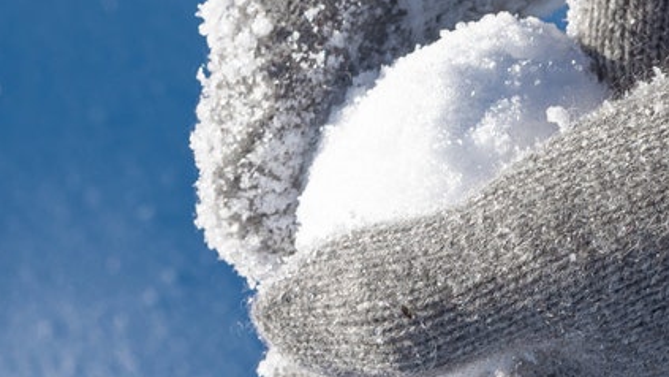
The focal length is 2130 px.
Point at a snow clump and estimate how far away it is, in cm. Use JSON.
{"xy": [445, 124], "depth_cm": 58.3}
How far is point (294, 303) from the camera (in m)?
0.540
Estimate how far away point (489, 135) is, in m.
0.581
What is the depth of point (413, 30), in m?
0.637
